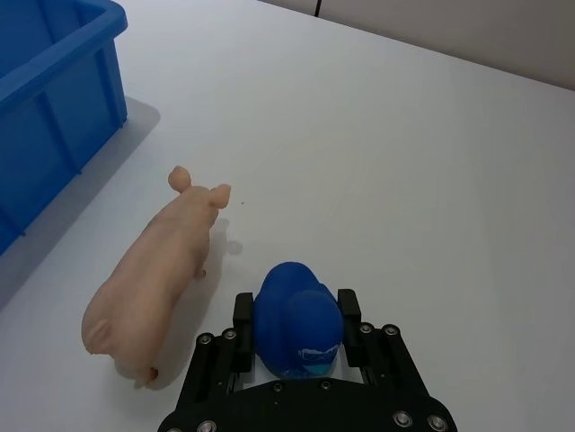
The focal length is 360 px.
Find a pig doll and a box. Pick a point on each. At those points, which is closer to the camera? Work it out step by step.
Pig doll: at (148, 289), depth ≈ 12.8 cm
Box: at (54, 82), depth ≈ 16.8 cm
Compare the depths: 12.8 < 16.8
Answer: pig doll
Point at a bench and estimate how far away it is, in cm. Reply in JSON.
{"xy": [404, 161], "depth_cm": 27.1}
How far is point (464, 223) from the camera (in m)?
0.242
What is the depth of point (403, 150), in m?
0.279
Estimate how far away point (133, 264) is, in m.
0.133
